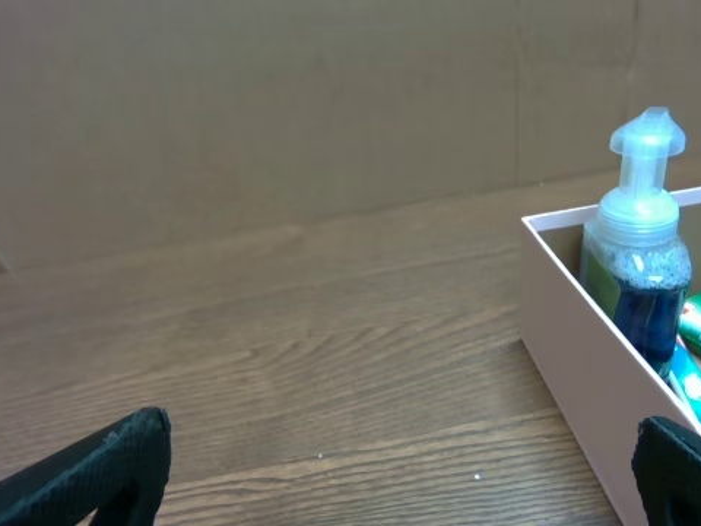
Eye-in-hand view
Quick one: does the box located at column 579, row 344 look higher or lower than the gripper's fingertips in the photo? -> higher
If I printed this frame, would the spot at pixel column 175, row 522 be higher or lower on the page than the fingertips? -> lower
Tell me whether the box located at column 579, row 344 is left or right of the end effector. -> right
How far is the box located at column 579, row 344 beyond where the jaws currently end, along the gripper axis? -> 0.13 meters
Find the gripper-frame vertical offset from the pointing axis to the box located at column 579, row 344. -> down 0.07 meters
